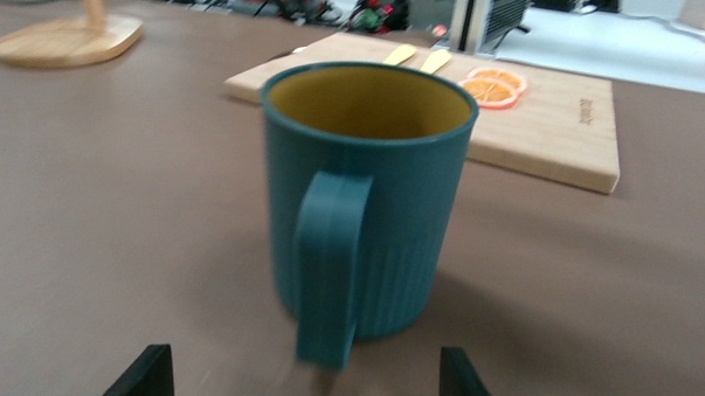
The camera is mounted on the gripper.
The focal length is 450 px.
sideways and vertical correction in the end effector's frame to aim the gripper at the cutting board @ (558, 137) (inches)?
Right: 7.2 inches; up: 3.7 inches.
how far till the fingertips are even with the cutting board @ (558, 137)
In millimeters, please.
195 millimeters.
